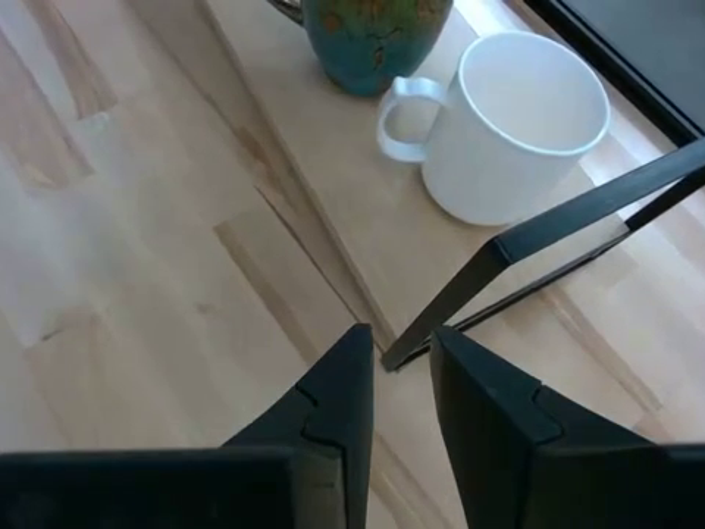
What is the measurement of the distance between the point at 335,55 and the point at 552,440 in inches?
11.57

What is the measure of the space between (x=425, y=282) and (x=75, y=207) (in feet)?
0.789

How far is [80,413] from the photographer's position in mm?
278

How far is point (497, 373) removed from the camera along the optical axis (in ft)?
0.265

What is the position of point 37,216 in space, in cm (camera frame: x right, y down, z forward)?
(-20.9, -3.2, 32.3)

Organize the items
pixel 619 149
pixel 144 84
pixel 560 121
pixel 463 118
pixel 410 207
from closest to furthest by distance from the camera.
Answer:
pixel 463 118 → pixel 560 121 → pixel 410 207 → pixel 144 84 → pixel 619 149

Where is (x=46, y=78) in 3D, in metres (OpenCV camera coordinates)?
(-0.232, -0.141, 0.368)

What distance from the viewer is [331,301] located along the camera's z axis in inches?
12.89

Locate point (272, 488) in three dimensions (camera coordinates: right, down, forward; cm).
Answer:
(-0.6, 1.6, 3.5)

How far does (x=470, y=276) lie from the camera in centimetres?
17.1

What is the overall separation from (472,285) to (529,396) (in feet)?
0.333

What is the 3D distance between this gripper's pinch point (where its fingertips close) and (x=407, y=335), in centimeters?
14.4

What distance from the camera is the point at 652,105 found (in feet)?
1.486

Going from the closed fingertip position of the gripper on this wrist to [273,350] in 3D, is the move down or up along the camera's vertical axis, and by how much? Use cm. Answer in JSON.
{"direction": "down", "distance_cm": 3.6}

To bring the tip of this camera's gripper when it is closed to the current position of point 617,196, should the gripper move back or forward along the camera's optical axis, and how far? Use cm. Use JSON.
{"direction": "forward", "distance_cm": 6.0}

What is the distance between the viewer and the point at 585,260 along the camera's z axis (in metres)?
0.366

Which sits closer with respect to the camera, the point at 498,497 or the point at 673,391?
the point at 498,497

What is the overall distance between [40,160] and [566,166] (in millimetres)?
343

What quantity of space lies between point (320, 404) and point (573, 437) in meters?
0.034

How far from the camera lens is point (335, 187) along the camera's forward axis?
0.313m

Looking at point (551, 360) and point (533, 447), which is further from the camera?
point (551, 360)

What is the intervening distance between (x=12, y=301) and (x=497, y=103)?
32.2cm

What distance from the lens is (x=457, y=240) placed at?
30.6 centimetres

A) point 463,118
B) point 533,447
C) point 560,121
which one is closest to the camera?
point 533,447

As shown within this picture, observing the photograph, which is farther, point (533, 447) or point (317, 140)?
point (317, 140)

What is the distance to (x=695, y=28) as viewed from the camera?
1948 millimetres

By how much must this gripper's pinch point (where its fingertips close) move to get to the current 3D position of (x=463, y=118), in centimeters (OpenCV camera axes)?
(4.3, -9.4, 13.5)
